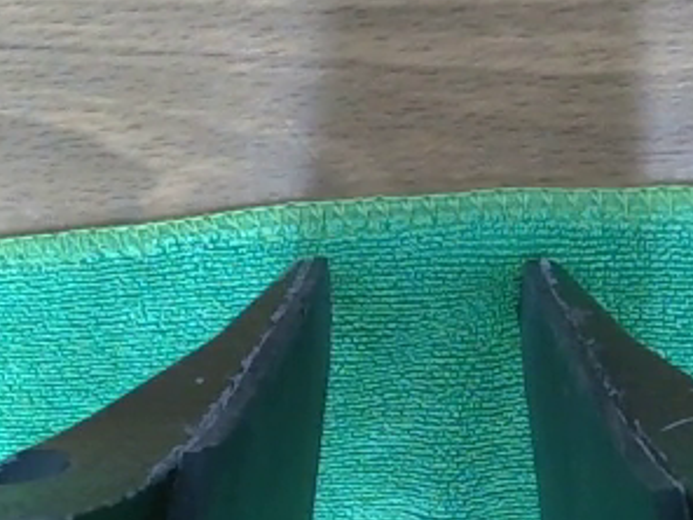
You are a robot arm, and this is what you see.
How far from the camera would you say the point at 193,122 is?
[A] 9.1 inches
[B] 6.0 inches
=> B
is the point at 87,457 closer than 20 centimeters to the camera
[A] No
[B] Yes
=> B
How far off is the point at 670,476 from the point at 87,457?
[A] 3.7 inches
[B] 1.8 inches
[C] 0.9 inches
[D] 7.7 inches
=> B
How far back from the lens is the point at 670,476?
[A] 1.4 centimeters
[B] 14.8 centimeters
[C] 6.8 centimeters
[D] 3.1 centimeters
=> C
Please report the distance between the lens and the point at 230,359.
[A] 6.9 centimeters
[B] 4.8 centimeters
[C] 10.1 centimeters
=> C
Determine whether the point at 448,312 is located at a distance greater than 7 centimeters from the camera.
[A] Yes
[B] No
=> A
